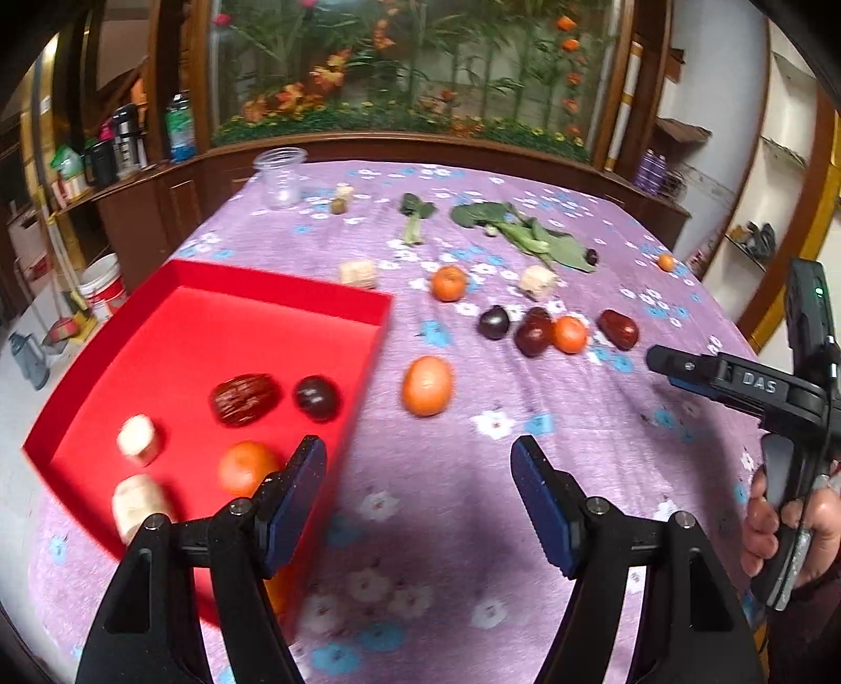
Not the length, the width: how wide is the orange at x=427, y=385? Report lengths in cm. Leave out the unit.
3.1
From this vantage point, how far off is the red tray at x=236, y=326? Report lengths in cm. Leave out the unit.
23.6
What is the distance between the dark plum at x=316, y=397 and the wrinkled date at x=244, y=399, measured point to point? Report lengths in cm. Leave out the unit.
4.6
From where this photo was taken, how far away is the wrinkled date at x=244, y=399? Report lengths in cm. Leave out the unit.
17.3
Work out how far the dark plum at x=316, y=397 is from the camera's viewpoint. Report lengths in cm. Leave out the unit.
18.2
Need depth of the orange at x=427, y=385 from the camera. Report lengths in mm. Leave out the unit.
187
